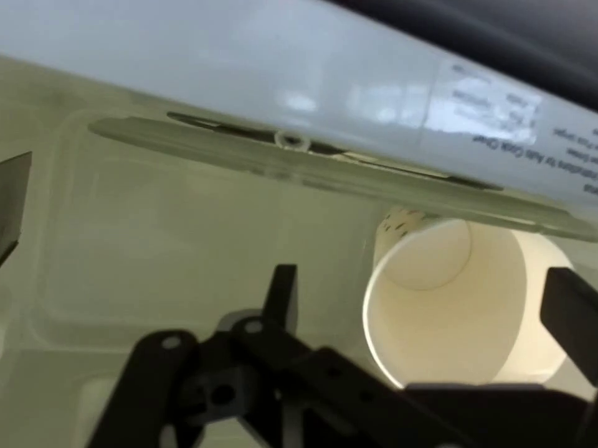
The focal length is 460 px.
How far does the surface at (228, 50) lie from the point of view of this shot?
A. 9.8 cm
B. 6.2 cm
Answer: A
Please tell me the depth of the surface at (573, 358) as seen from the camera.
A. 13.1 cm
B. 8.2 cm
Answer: A
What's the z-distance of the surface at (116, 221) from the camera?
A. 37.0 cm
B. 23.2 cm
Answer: A
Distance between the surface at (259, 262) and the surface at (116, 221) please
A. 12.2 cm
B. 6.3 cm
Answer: A
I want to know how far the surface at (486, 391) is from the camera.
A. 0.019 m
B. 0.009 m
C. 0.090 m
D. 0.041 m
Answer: C
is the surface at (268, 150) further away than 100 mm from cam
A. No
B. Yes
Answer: B
